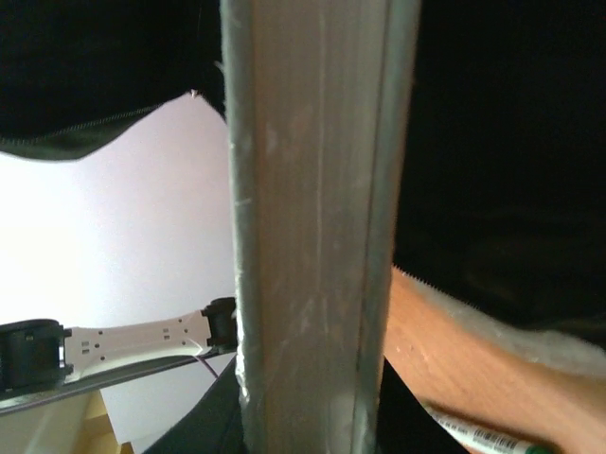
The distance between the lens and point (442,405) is 225 millimeters.
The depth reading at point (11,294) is 781 millimeters.
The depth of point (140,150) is 785 millimeters.
